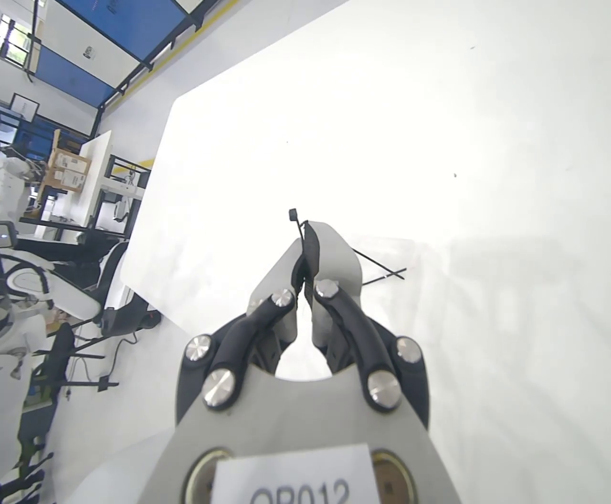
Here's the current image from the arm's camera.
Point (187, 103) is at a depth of 57.0 cm.
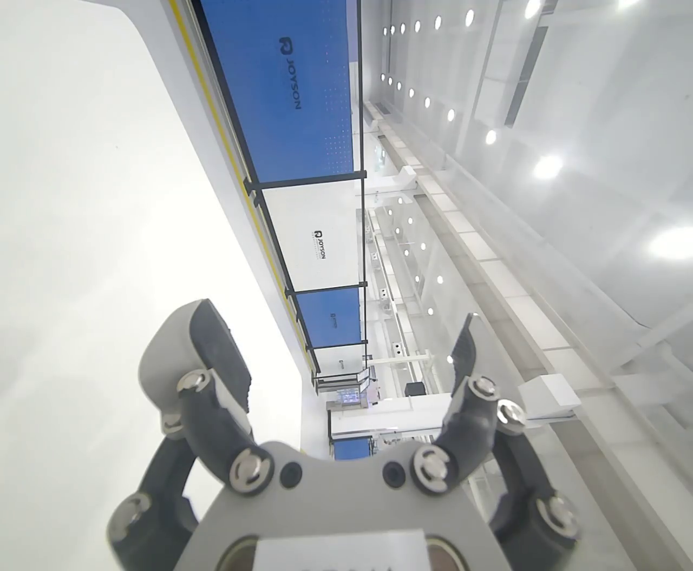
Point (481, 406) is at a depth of 7.6 cm.
